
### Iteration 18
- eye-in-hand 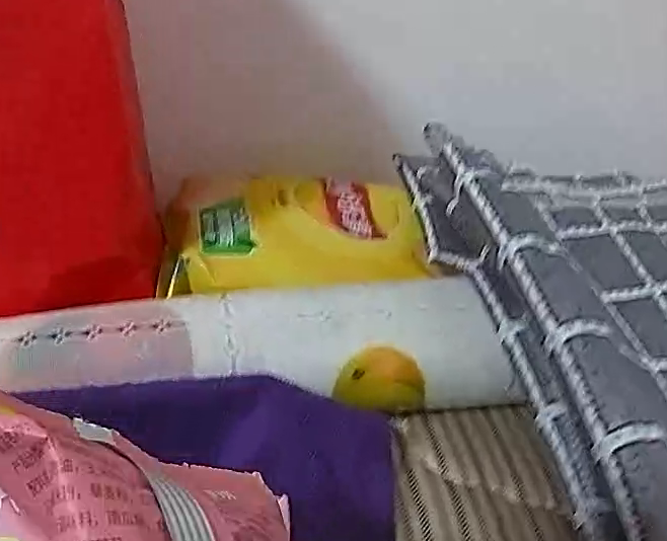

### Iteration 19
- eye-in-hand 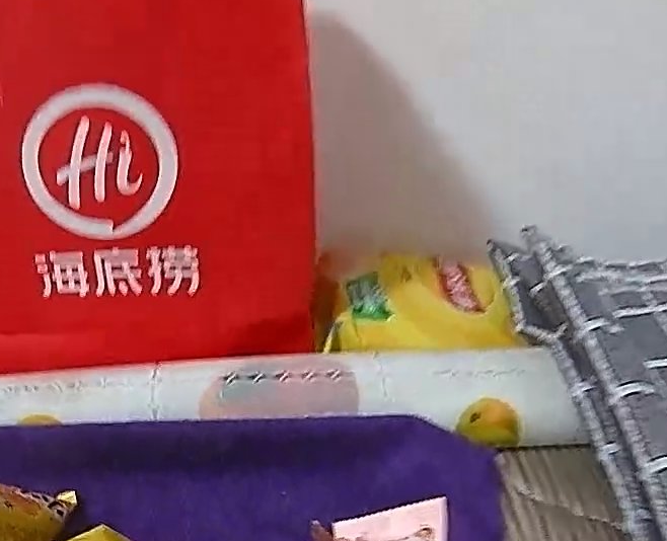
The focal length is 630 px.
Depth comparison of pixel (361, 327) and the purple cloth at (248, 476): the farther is pixel (361, 327).
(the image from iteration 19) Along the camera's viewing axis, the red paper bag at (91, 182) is 31.2 cm out.
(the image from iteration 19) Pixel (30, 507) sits 24.1 cm from the camera.
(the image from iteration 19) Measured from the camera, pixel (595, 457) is 35.3 cm away.
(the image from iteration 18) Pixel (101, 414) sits 21.8 cm from the camera.
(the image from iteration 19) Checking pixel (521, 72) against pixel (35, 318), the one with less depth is pixel (35, 318).
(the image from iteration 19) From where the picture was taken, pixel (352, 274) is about 42.6 cm away.
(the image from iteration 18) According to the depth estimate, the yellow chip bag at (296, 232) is 31.9 cm from the camera.
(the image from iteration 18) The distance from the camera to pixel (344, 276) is 30.5 cm.
